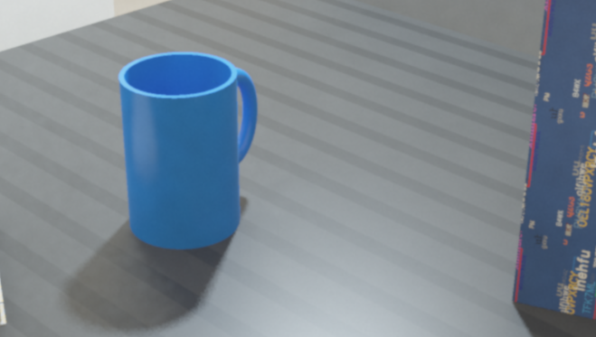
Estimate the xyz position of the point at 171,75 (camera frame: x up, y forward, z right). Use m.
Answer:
(0.058, 0.710, -0.080)

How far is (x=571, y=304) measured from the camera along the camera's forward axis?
62.9 cm

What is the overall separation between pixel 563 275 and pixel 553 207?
4.2 centimetres

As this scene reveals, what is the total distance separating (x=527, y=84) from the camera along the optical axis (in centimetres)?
92.0

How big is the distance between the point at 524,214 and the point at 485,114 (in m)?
0.26

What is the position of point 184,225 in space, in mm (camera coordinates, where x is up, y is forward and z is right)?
(-34, 684, -69)

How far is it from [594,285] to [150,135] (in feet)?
0.86

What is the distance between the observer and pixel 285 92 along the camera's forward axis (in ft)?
2.96

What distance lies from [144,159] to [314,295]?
12.9 cm

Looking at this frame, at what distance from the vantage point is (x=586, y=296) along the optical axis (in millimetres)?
623

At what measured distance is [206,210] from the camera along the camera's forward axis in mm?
684

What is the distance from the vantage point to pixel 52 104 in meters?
0.88

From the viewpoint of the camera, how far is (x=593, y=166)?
588 millimetres

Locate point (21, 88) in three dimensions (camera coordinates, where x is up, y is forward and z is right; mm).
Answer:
(64, 908, -223)

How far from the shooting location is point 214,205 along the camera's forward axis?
686mm

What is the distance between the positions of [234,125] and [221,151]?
0.062 feet

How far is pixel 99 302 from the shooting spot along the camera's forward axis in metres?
0.64

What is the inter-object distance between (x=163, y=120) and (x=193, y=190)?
49mm
